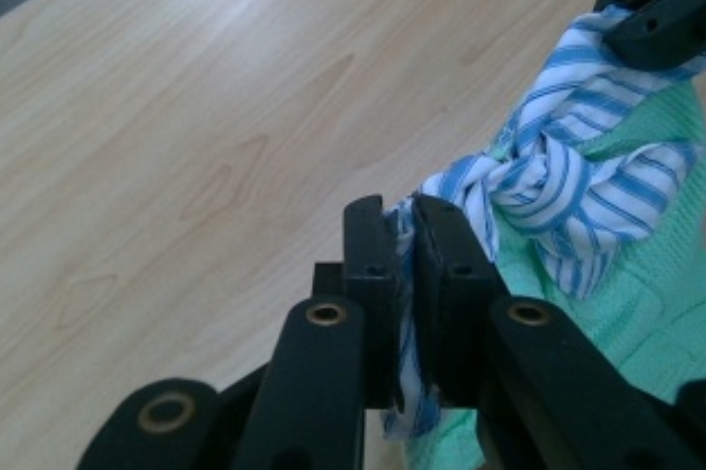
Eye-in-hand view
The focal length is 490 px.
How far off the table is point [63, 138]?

Approx. 0.000 m.

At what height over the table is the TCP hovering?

Approx. 0.106 m.

